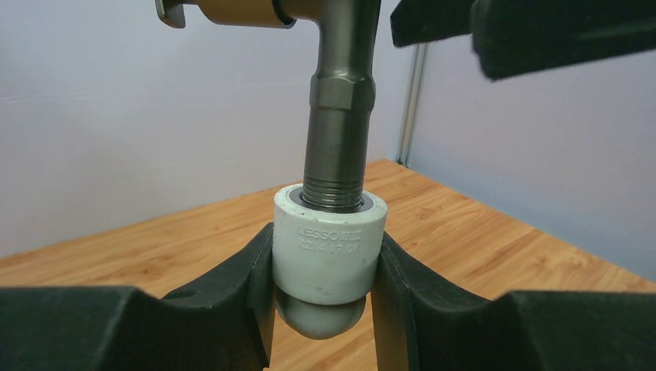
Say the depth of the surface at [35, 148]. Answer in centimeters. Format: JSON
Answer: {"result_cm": 49.4}
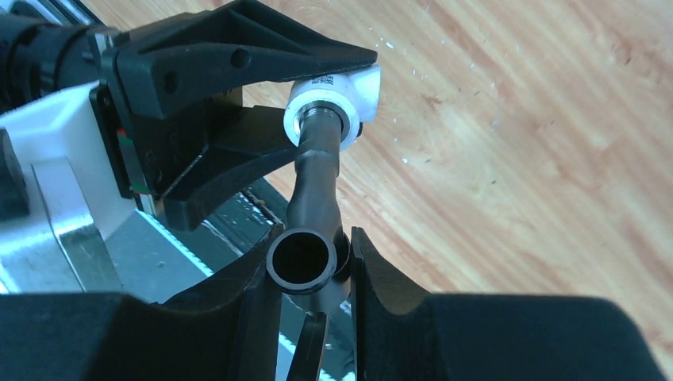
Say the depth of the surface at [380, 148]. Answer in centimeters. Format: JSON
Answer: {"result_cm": 39.2}
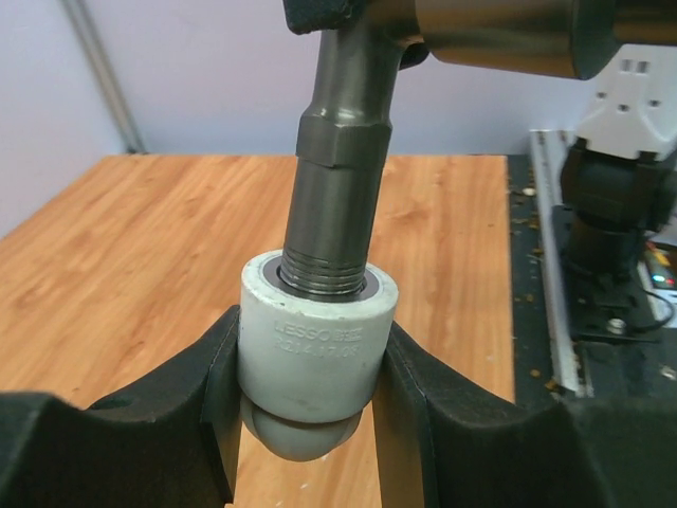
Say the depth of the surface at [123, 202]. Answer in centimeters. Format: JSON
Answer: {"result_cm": 69.7}
